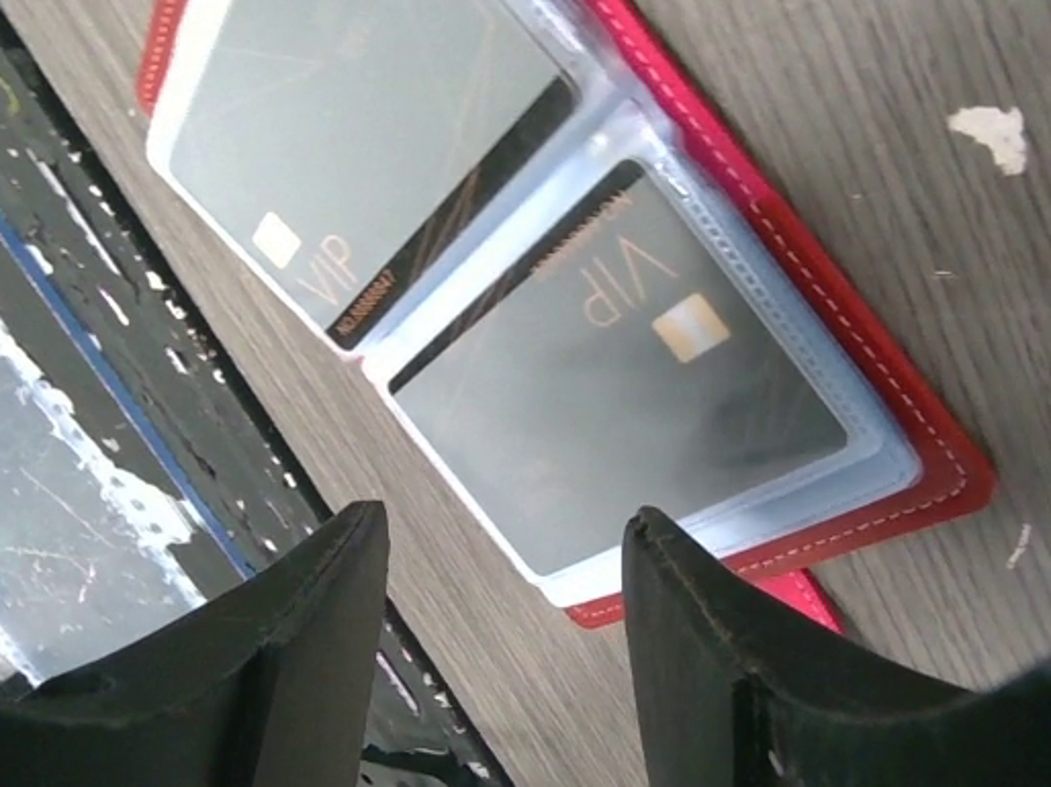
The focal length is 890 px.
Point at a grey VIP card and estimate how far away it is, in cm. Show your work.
Pixel: (608, 395)
Endpoints: (511, 273), (696, 512)
Size in the image = √((696 − 511)² + (512 − 273)²) = 302 px
True size ≈ 5.3 cm
Depth = focal length × true size ÷ size in the image = 890 × 5.3 ÷ 302 = 15.6 cm
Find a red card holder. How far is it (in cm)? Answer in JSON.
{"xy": [951, 487], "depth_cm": 13.3}
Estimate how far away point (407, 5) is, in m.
0.129
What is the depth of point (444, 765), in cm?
30.2
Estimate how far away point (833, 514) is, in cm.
14.0
